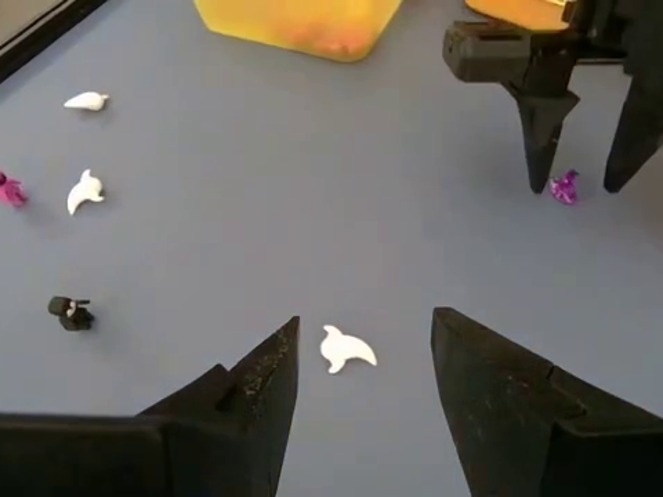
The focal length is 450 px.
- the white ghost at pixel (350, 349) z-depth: 25.5 centimetres.
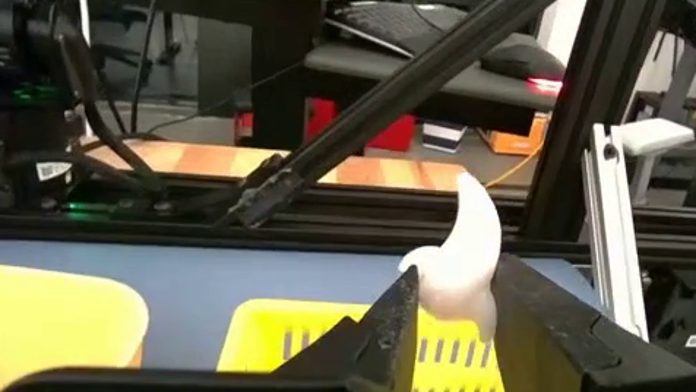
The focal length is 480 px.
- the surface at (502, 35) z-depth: 27.2 centimetres.
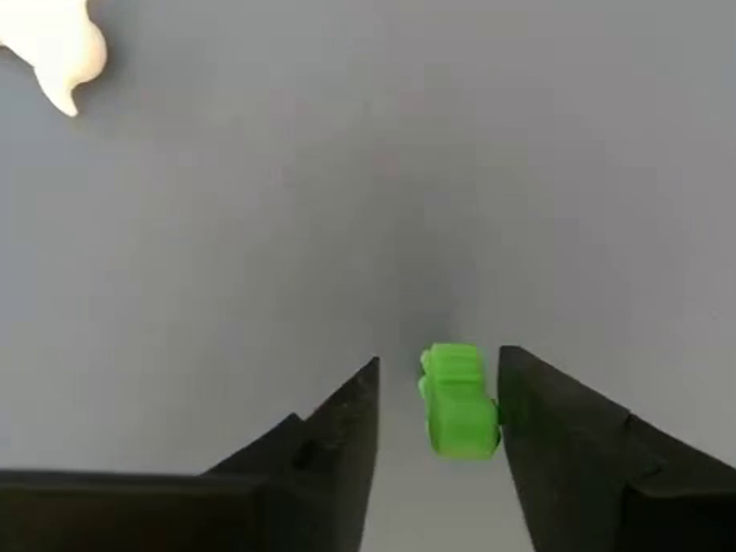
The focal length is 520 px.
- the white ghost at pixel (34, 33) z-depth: 10.3 centimetres.
